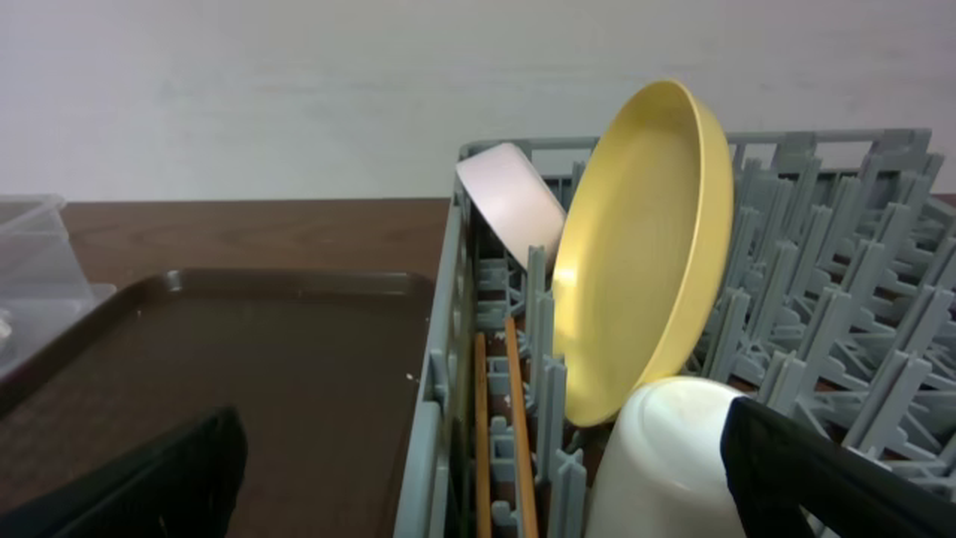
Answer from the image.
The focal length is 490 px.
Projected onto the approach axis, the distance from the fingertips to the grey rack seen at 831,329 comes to sixteen centimetres.
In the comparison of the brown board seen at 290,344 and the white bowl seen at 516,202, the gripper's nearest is the white bowl.
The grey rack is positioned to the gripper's right.
